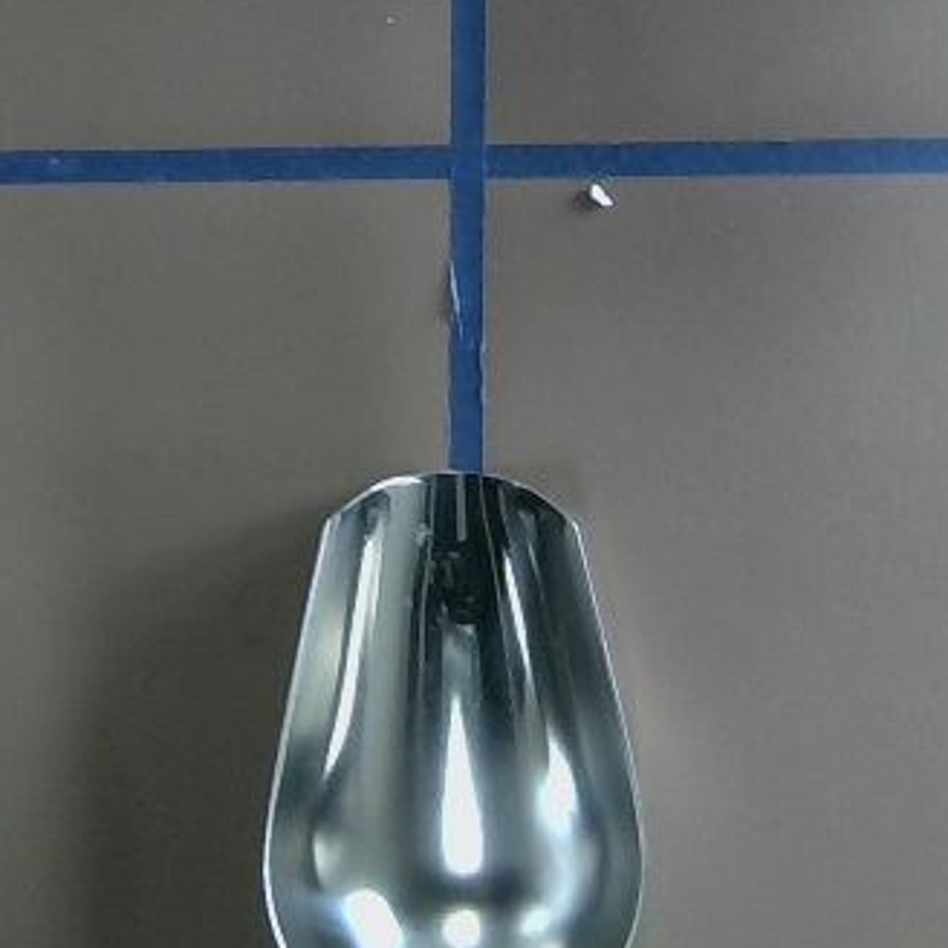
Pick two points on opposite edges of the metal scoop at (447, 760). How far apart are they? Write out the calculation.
True size ≈ 9.3 cm
Edge pixels: (278, 760), (628, 760)
Size in the image = 628 - 278 = 350 px
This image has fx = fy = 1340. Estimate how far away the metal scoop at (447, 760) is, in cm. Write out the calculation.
Distance = focal length × true size / size in the image = 1340 × 9.3 / 350 = 35.6 cm
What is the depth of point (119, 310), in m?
0.396
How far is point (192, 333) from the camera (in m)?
0.394
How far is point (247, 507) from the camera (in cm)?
39.1
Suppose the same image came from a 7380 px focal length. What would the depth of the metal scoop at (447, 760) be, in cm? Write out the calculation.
Distance = focal length × true size / size in the image = 7380 × 9.3 / 350 = 196.1 cm
